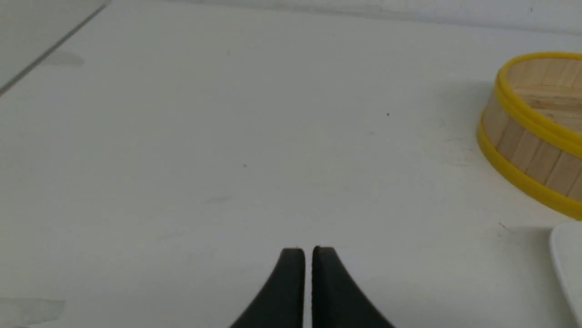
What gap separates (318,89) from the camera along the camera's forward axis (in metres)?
0.506

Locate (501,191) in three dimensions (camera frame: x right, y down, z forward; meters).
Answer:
(0.187, 0.020, 0.371)

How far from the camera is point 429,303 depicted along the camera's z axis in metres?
0.271

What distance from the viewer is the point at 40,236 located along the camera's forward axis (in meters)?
0.297

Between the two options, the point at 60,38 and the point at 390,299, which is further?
the point at 60,38

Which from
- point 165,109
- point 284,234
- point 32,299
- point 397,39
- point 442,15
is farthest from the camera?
point 442,15

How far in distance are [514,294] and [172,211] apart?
255 millimetres

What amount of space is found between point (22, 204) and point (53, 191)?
23 mm

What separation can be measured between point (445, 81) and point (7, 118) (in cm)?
51.0

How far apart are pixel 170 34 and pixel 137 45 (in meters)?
0.061

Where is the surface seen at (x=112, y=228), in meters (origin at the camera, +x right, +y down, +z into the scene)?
(-0.135, 0.044, 0.307)

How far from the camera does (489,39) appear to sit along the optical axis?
2.232 ft

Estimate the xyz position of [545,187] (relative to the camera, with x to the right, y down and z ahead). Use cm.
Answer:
(21.8, 1.6, 35.6)

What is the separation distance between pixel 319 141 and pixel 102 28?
41.6cm

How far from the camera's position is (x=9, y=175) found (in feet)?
1.141

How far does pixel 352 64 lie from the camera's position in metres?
0.571

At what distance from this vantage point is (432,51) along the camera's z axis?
626 mm

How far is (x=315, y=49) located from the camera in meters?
0.605

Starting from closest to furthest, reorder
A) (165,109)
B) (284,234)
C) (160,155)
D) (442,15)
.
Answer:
(284,234) → (160,155) → (165,109) → (442,15)

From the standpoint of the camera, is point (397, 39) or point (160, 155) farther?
point (397, 39)

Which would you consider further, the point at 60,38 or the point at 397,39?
the point at 397,39

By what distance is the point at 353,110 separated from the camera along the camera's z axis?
0.470m

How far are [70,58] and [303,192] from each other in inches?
15.07
